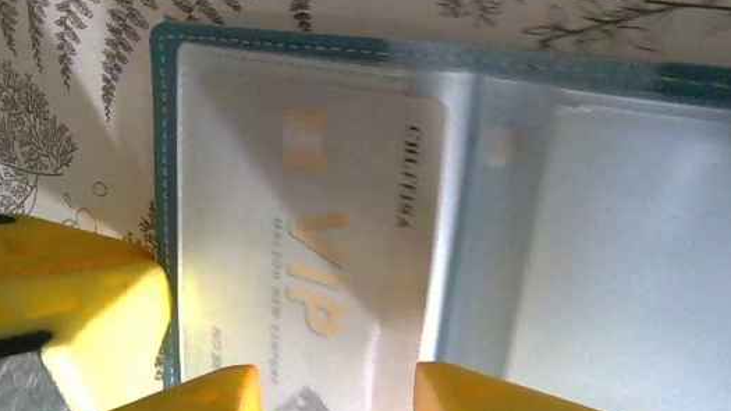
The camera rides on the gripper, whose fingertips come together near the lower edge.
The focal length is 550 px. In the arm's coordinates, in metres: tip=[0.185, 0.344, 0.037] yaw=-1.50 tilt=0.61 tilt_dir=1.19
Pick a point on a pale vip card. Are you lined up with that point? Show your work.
Pale vip card: pixel (327, 284)
Going straight down, the gripper lands at: (375, 358)
Error right in the picture ≈ -0.010 m
Error up in the picture ≈ 0.014 m
Picture right, in the arm's axes = (cos(yaw), sin(yaw)) = (cos(-1.50), sin(-1.50)) = (0.071, -0.997)
Picture up, in the arm's axes = (-sin(yaw), cos(yaw)) = (0.997, 0.071)
Move = error right · picture right + error up · picture up = -0.010 · (0.071, -0.997) + 0.014 · (0.997, 0.071) = (0.013, 0.011) m
Target = tip + move = (0.185, 0.344) + (0.013, 0.011) = (0.198, 0.355) m
Distance to move = √(0.013² + 0.011²) = 0.017 m
Lined up (within 0.02 m)? 0.017 < 0.02, so yes
